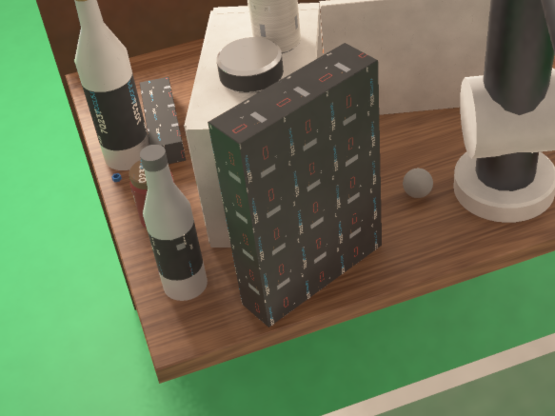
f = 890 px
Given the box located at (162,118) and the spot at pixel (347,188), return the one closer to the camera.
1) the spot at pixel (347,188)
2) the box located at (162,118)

1) the spot at pixel (347,188)

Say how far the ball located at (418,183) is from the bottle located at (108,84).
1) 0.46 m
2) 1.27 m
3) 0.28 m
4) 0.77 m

1) 0.46 m

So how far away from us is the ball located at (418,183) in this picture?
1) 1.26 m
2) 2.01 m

1) 1.26 m

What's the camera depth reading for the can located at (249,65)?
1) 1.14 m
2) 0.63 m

1) 1.14 m

